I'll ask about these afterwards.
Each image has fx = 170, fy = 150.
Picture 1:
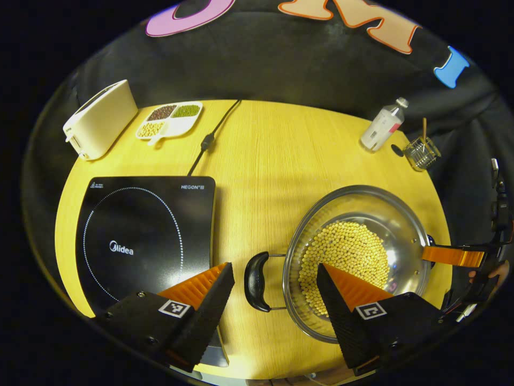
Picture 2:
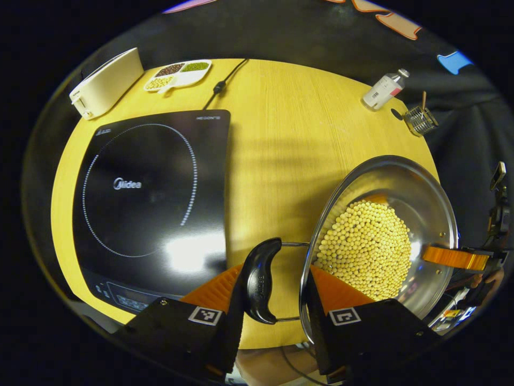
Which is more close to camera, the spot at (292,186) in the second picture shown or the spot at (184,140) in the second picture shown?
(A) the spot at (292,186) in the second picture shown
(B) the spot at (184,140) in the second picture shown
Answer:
B
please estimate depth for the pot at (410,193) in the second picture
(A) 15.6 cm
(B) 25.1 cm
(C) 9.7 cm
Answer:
A
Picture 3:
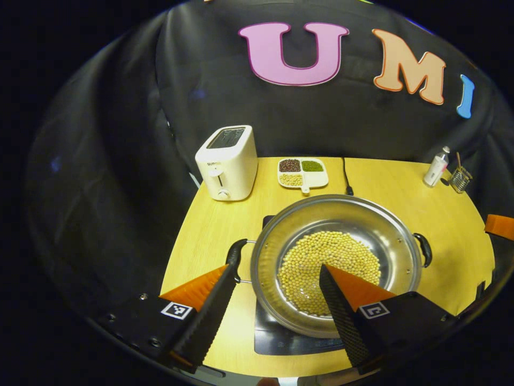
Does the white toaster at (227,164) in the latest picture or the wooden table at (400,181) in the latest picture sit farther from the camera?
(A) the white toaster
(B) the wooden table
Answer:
B
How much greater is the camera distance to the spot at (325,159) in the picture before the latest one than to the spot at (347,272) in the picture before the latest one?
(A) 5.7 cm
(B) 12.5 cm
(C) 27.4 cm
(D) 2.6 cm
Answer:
B
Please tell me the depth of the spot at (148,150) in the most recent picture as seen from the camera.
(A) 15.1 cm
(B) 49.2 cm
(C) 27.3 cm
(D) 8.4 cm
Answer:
B
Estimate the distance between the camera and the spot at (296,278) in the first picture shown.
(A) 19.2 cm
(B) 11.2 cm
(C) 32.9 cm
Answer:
A
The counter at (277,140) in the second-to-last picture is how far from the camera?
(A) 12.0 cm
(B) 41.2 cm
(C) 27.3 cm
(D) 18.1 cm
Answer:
C
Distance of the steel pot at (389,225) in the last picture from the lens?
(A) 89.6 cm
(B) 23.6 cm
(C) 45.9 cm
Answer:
B
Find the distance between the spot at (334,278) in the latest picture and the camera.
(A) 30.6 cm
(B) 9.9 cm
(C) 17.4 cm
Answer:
B
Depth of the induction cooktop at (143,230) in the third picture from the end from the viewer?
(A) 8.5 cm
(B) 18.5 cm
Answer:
B
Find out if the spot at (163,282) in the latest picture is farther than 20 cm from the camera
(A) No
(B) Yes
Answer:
B
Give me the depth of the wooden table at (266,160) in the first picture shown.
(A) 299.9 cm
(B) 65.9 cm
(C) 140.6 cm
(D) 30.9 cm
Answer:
D
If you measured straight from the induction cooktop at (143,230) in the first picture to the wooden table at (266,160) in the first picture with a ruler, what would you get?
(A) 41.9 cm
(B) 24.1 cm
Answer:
B
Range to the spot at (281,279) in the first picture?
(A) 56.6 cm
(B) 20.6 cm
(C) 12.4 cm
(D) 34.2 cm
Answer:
B
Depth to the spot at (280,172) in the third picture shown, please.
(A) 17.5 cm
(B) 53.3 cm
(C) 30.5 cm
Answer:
B
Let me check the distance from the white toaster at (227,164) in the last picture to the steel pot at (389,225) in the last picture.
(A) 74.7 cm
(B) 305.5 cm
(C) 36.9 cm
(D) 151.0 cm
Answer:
C
